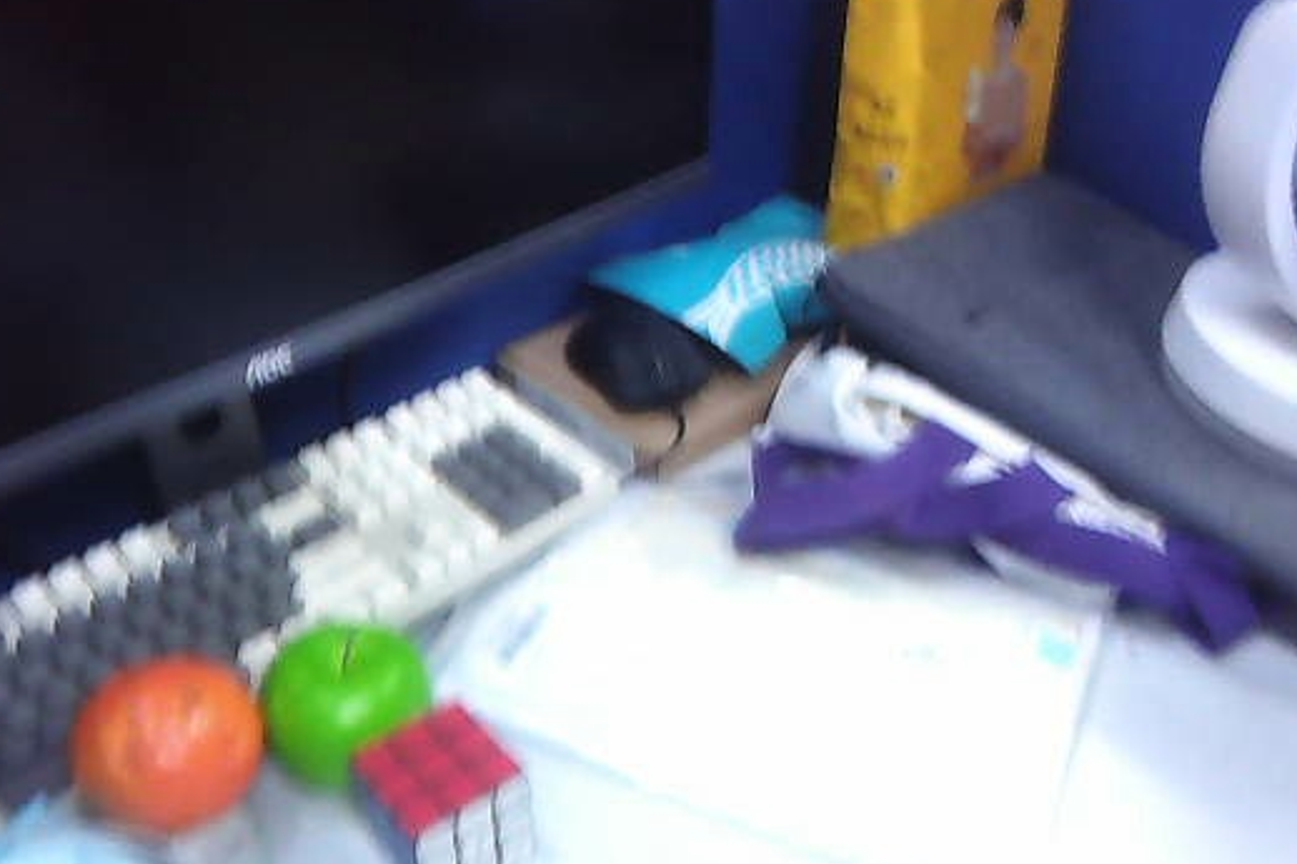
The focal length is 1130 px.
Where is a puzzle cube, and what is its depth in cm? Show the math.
Pixel: (444, 792)
Edge pixels: (383, 842), (518, 765)
Span in pixels = √((518 − 383)² + (842 − 765)²) = 155 px
True span ≈ 6.8 cm
Distance from the camera = focal length × true span ÷ span in pixels = 1130 × 6.8 ÷ 155 = 49.6 cm
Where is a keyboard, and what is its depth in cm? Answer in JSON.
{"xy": [431, 497], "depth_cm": 65.7}
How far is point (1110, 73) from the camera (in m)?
0.802
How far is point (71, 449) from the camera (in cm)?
47.8
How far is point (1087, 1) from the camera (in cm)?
79.7
